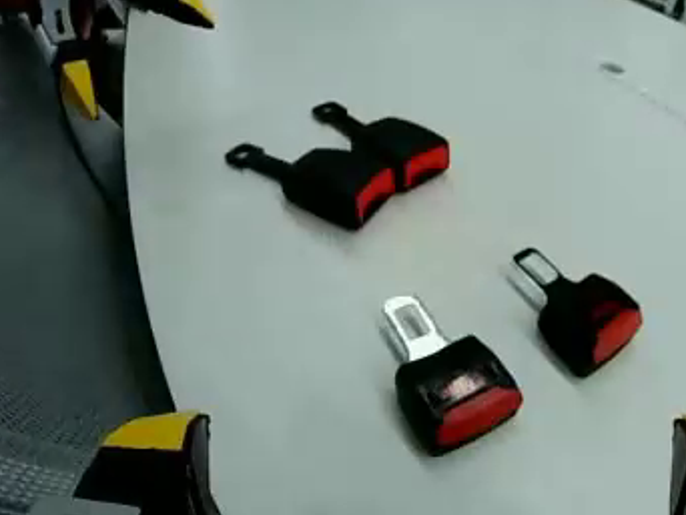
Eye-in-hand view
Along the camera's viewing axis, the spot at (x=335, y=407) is 21.5 cm out.
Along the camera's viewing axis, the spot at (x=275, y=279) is 27.8 cm out.
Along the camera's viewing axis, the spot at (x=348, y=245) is 29.1 cm out.
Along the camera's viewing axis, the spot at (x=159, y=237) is 31.7 cm out.
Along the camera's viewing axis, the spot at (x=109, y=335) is 26.9 cm out.
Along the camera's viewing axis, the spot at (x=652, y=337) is 20.8 cm out.
